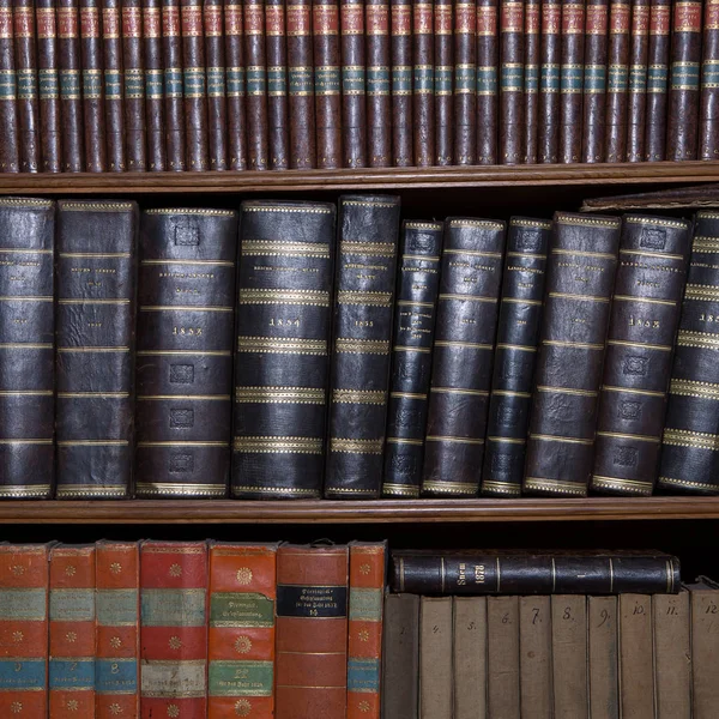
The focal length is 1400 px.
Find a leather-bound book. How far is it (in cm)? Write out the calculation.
Location: (361, 344)
Endpoints: (351, 497), (370, 195)
Apparent span = sqrt((370 - 351)**2 + (497 - 195)**2) = 303 px
Real span ~ 27.0 cm
Distance = focal length * real span / apparent span = 1400 * 27.0 / 303 = 124.8 cm
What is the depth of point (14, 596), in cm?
125.3
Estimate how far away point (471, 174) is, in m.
1.232
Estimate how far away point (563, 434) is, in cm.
125.5
